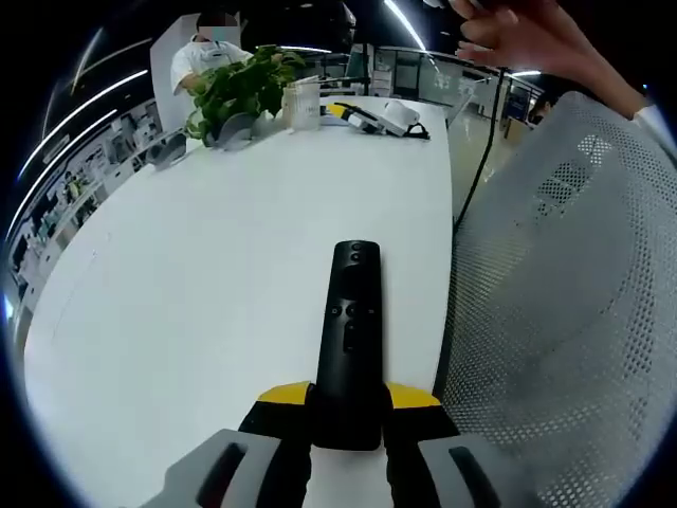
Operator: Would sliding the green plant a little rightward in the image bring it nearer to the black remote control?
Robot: Yes
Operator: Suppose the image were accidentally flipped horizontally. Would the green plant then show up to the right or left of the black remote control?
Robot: Right
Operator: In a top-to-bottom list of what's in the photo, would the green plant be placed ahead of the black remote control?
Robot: Yes
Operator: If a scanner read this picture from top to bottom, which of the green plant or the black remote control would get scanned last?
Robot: The black remote control
